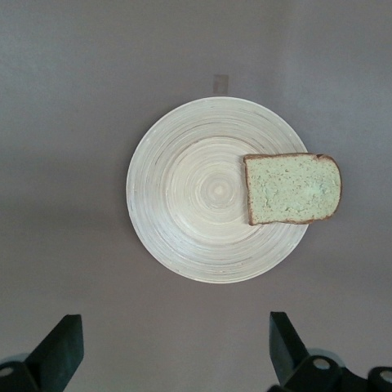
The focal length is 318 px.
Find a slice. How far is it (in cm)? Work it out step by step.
Location: (292, 189)
Opposite edges: (247, 190), (341, 187)
Apparent size = √((341 − 247)² + (190 − 187)²) = 94 px
Physical size ≈ 13.6 cm
Depth = focal length × physical size ÷ apparent size = 318 × 13.6 ÷ 94 = 46.0 cm
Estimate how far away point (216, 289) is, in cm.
57.5
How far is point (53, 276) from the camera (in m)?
0.562
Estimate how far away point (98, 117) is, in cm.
50.7
